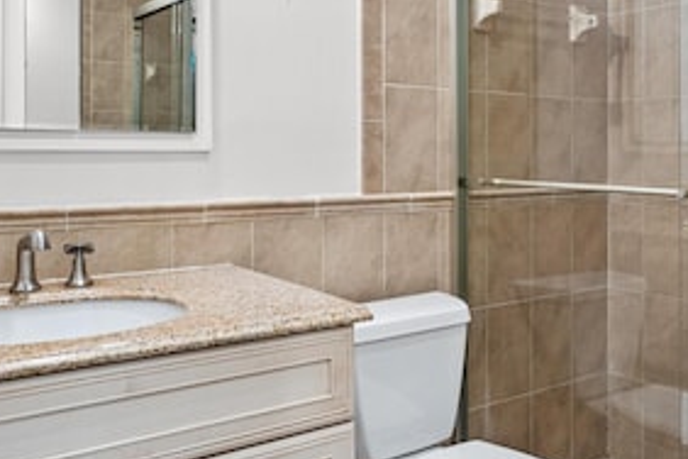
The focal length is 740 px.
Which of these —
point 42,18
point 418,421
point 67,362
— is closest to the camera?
point 67,362

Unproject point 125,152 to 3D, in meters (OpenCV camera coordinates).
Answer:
(-0.48, -0.17, 1.62)

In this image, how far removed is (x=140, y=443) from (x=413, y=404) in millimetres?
829

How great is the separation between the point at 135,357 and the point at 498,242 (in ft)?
4.23

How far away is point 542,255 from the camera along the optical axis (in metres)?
2.11

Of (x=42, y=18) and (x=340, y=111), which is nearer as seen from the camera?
(x=42, y=18)

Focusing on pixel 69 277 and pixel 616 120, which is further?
pixel 616 120

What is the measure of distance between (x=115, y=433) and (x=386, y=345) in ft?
2.54

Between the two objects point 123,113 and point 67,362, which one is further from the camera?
point 123,113

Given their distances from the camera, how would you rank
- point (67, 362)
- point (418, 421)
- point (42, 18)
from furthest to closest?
point (418, 421)
point (42, 18)
point (67, 362)

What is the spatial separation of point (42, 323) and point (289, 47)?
33.3 inches

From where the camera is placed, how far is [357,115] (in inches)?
76.4

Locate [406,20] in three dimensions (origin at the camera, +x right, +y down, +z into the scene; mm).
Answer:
(174, -587, 2004)

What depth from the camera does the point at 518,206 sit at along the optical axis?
2.11 metres

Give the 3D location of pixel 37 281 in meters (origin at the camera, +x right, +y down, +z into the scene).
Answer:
(-0.61, 0.10, 1.50)

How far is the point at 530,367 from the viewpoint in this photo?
2.17 meters

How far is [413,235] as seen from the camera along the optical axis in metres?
2.08

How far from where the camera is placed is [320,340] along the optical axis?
1313 mm

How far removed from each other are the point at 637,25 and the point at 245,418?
1376 millimetres

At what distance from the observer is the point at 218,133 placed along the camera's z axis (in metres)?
1.73

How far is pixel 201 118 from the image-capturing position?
169 cm

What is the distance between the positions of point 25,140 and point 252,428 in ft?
2.46

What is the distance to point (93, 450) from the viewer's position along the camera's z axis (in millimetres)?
1106
